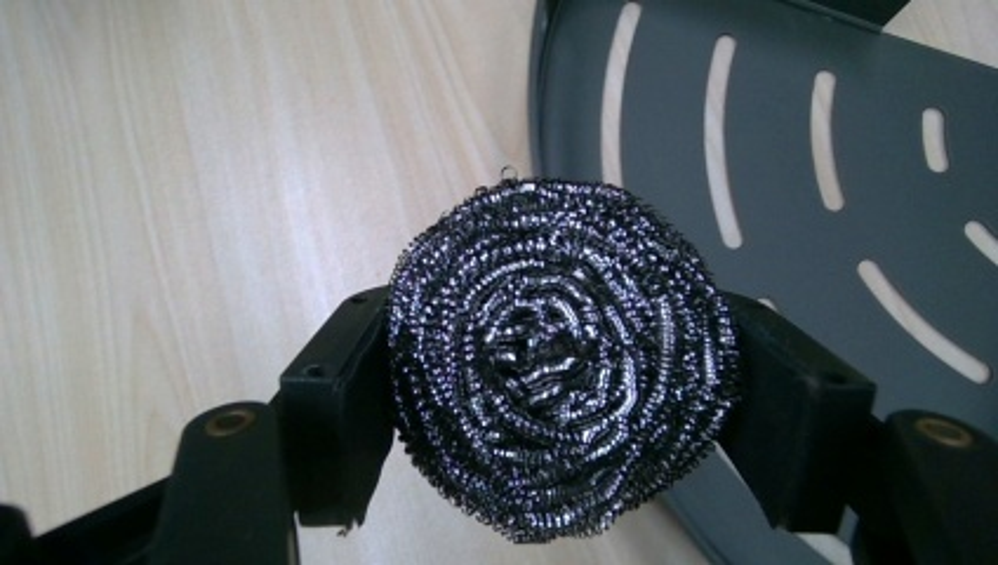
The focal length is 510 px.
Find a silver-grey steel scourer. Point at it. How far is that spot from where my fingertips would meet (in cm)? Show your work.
Where the fingertips would meet: at (538, 312), depth ≈ 11.2 cm
Silver-grey steel scourer: at (563, 326), depth ≈ 7.6 cm
Ahead = object depth − fingertip depth = 7.6 − 11.2 = -3.6 cm
Right of the fingertips ≈ 0.1 cm
Down from the fingertips ≈ 0.0 cm
Straight-line distance = √(ahead² + right² + down²) = √((-3.6)² + 0.1² + 0.0²) = 3.6 cm
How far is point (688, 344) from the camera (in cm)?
7.7
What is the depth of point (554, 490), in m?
0.075
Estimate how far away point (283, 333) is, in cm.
20.5
